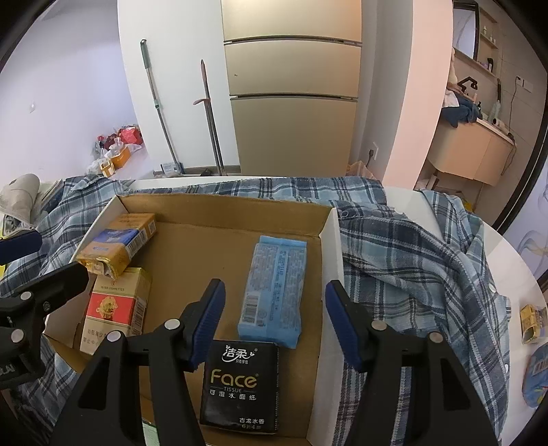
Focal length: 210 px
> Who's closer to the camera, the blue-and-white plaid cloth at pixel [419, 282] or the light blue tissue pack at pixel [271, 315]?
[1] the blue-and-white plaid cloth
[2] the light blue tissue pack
2
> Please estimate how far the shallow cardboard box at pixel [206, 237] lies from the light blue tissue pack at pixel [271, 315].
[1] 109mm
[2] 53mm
1
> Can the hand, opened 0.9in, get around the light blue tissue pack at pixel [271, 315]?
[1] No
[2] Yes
1
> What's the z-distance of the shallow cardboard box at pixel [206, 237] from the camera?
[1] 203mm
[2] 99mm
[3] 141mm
1
